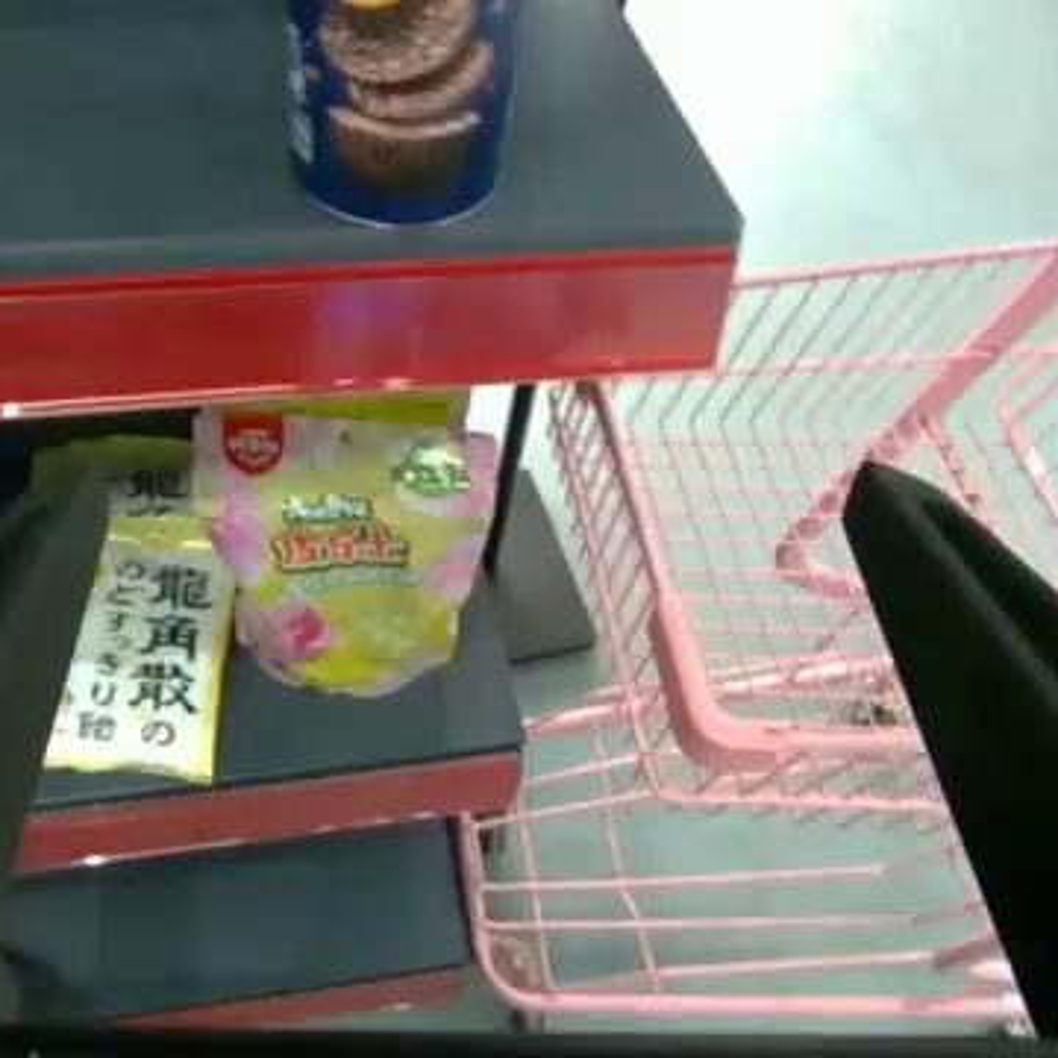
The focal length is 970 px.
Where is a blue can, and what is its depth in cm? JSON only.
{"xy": [404, 63], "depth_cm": 24.5}
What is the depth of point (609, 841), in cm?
104.1
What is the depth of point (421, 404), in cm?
55.0
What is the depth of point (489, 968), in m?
0.927
